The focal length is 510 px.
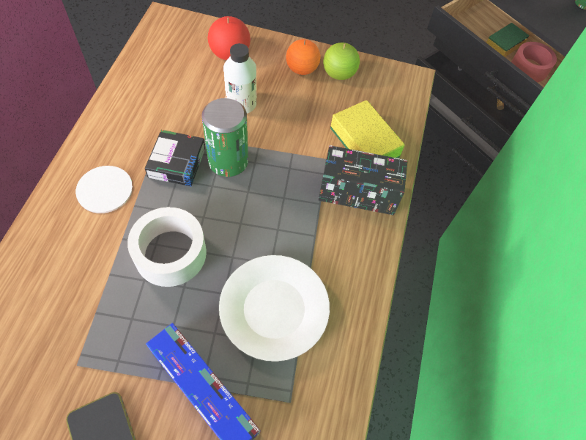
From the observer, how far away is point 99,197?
2.631ft

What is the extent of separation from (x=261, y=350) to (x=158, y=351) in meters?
0.135

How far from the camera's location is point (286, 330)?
2.343ft

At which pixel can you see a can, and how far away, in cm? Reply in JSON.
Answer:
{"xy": [225, 136], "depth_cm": 74.1}

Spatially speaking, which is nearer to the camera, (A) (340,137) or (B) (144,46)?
(A) (340,137)

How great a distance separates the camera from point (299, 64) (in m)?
0.919

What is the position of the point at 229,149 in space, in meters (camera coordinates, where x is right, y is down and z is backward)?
(-0.096, -0.107, -0.768)

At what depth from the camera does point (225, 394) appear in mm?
636

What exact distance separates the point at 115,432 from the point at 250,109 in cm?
55.4

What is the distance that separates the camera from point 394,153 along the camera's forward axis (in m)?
0.854

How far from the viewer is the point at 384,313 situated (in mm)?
742

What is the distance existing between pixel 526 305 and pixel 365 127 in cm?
38.2

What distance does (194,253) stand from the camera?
715 millimetres

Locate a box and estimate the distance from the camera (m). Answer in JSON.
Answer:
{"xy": [175, 158], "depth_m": 0.816}

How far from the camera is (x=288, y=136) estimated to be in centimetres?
88.8

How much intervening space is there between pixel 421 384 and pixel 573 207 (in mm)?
716

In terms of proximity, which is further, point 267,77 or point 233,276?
point 267,77

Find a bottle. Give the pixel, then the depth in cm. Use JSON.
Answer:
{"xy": [241, 77], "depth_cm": 83.0}

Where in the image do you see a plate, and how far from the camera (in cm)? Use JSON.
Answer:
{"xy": [274, 308], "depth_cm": 72.9}

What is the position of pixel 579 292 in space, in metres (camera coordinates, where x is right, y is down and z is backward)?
(0.359, 0.090, -0.637)
